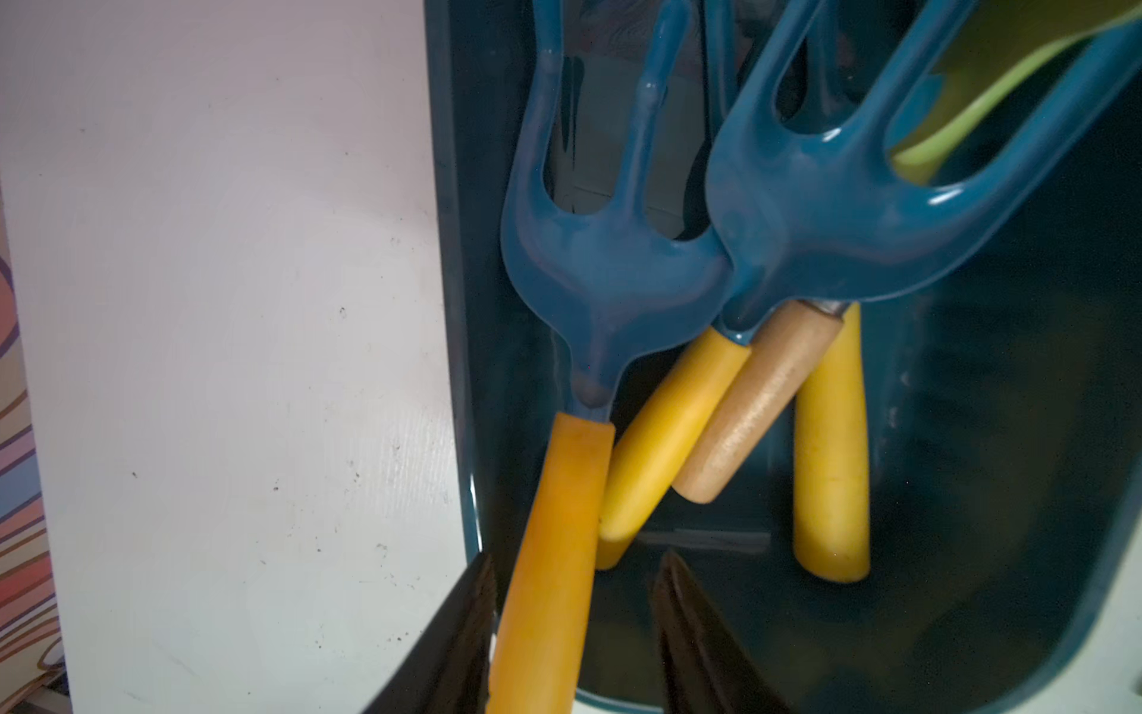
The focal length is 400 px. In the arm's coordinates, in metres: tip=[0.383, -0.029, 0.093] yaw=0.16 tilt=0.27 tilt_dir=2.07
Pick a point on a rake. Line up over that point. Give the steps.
Rake: pixel (605, 272)
Where the gripper would land: (576, 549)
Offset right in the image ≈ 0.007 m
Offset up in the image ≈ 0.066 m
Image right, in the arm's axes = (cos(yaw), sin(yaw)) = (cos(0.16), sin(0.16)) = (0.987, 0.159)
Image up, in the arm's axes = (-sin(yaw), cos(yaw)) = (-0.159, 0.987)
Move = offset right * image right + offset up * image up = 0.007 * (0.987, 0.159) + 0.066 * (-0.159, 0.987) = (-0.004, 0.066) m
New position = tip + move = (0.383, -0.029) + (-0.004, 0.066) = (0.379, 0.037) m
Distance to move = sqrt((-0.004)^2 + 0.066^2) = 0.066 m
Lined up before the move (within 0.02 m)? 0.066 >= 0.02, so no
